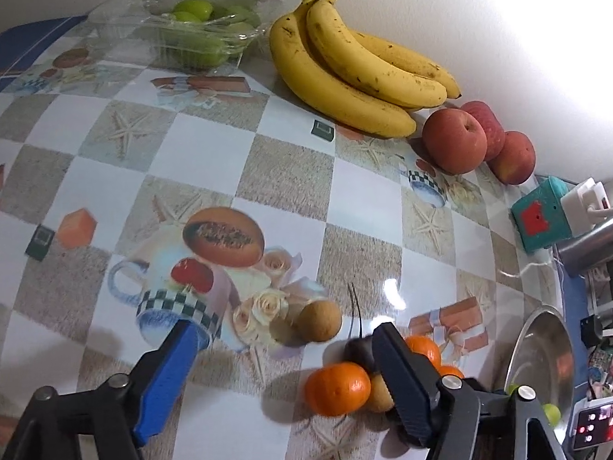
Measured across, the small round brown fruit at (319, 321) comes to 2.7 cm.
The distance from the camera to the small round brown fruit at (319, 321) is 15.7 cm.
